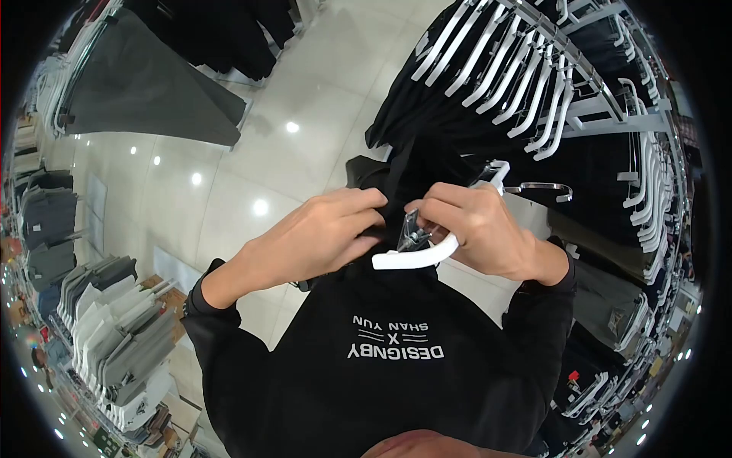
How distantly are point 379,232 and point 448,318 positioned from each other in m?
0.165

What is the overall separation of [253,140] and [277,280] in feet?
4.895

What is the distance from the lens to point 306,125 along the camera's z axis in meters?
1.400

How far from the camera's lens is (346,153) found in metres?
1.397

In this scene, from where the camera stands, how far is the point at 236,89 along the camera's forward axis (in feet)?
4.348

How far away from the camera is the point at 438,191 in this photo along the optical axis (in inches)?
8.07

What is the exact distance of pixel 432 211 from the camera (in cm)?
19.4

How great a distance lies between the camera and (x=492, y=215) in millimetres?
161

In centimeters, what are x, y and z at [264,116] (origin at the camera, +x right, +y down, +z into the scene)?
(-60.3, -80.6, 137.2)

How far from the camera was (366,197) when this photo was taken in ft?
0.702

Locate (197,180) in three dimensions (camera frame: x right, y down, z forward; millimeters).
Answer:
(-1100, -378, 1356)

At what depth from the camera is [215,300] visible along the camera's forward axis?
26.0cm

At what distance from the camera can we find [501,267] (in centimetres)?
18.3

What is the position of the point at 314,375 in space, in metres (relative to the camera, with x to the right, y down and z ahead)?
(-0.044, 0.160, 0.227)
